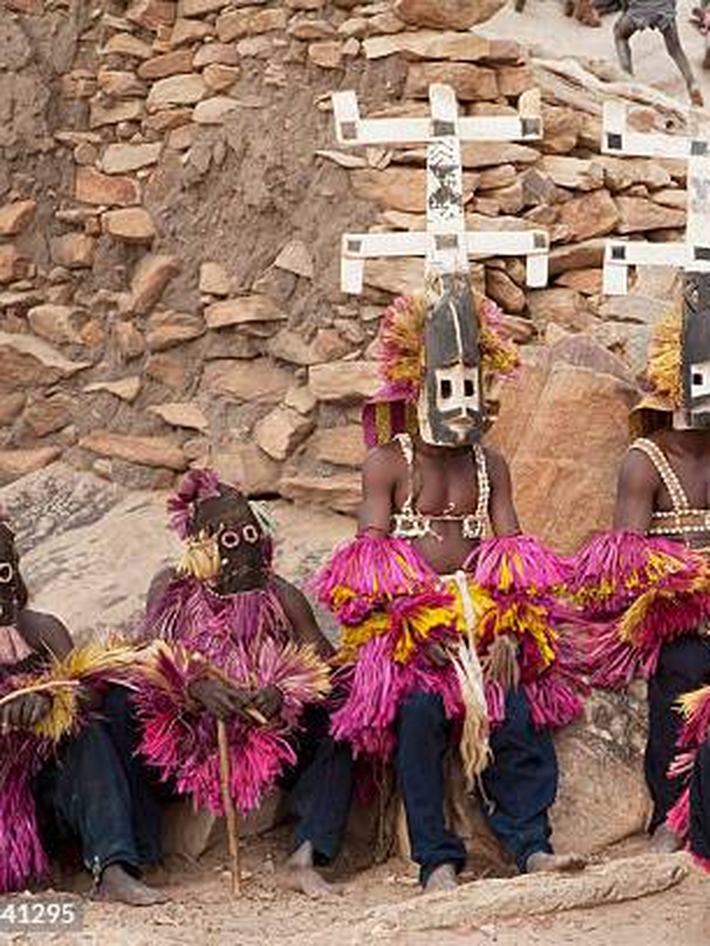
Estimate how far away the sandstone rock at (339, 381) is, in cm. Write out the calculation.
Edge pixels: (307, 381), (380, 381)
Real span ≈ 28.2 cm
Span in the image = 380 - 307 = 73 px
Focal length ≈ 2110 px
Depth = focal length × real span / span in the image = 2110 × 28.2 / 73 = 815.1 cm
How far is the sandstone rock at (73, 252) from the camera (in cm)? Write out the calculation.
Edge pixels: (51, 250), (95, 250)
Real span ≈ 18.5 cm
Span in the image = 95 - 51 = 44 px
Depth = focal length × real span / span in the image = 2110 × 18.5 / 44 = 887.2 cm
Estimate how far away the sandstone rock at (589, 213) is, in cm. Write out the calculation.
Edge pixels: (551, 229), (619, 214)
Real span ≈ 28.1 cm
Span in the image = √((619 - 551)² + (229 - 214)²) = 70 px
Depth = focal length × real span / span in the image = 2110 × 28.1 / 70 = 847.0 cm
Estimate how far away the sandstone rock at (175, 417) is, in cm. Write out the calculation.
Edge pixels: (149, 408), (208, 420)
Real span ≈ 24.4 cm
Span in the image = √((208 - 149)² + (420 - 408)²) = 60 px
Depth = focal length × real span / span in the image = 2110 × 24.4 / 60 = 858.1 cm
